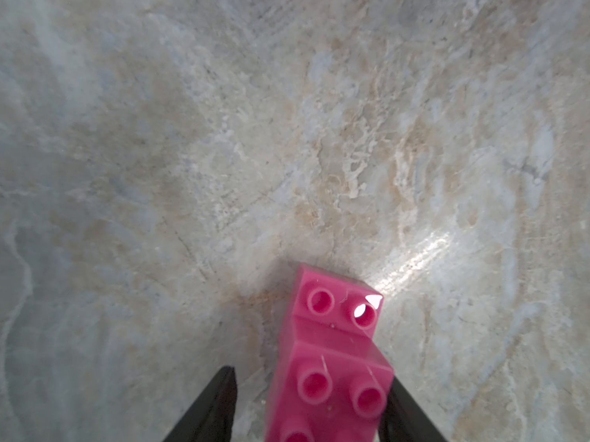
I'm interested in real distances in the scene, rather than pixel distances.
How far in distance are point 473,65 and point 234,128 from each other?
0.363 feet

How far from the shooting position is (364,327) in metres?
0.090

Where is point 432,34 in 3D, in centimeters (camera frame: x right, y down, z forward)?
(6.2, -7.8, 11.6)

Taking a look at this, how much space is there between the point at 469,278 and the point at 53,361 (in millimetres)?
177

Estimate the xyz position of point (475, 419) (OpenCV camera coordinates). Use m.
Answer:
(0.085, 0.087, 0.117)

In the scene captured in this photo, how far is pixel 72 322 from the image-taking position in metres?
0.106

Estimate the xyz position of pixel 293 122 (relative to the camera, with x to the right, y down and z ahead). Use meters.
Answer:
(-0.001, -0.039, 0.112)

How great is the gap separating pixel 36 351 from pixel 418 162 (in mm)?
172

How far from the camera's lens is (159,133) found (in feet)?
0.355

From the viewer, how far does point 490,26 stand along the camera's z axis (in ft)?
0.388

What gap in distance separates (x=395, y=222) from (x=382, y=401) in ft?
0.219

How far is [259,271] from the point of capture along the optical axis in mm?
111

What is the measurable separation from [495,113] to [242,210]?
122 mm

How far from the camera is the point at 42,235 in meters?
0.105

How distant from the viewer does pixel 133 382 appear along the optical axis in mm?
107

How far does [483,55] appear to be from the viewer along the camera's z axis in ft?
0.387

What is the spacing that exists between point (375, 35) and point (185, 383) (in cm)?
16.0

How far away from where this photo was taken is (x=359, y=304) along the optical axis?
8.9 cm
